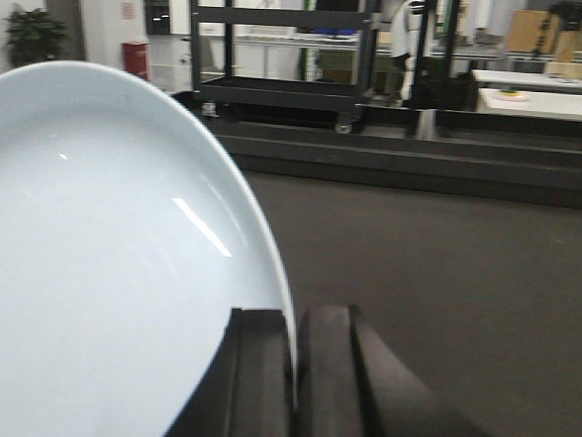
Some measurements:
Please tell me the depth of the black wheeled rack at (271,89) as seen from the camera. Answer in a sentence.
From where the picture was taken, the black wheeled rack at (271,89) is about 73.0 in away.
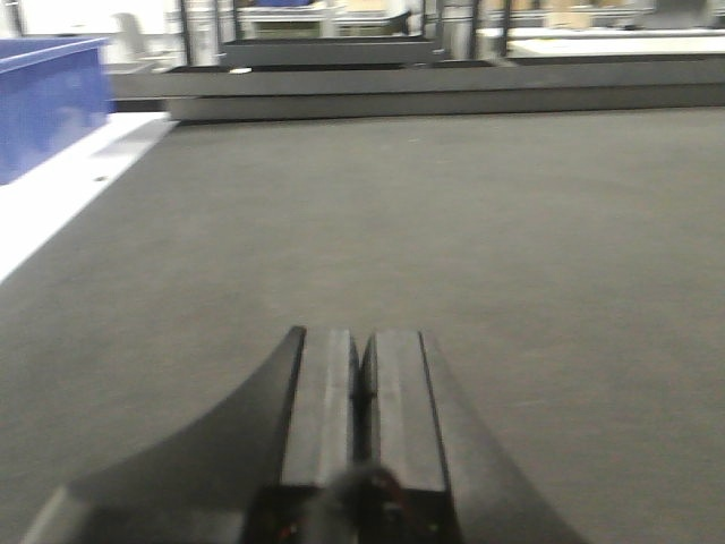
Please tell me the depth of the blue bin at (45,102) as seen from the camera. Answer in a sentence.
From where the picture was taken, the blue bin at (45,102) is about 34.2 in away.
